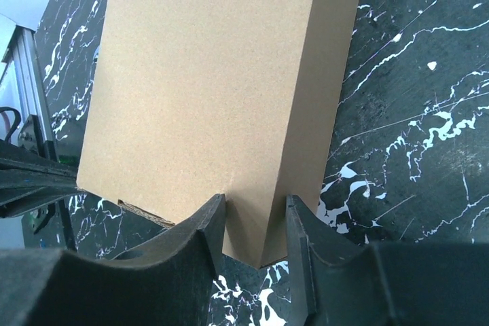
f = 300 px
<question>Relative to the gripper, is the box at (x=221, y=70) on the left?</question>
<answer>yes</answer>
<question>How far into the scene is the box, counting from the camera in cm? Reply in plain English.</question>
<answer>Maybe 16.2 cm.</answer>
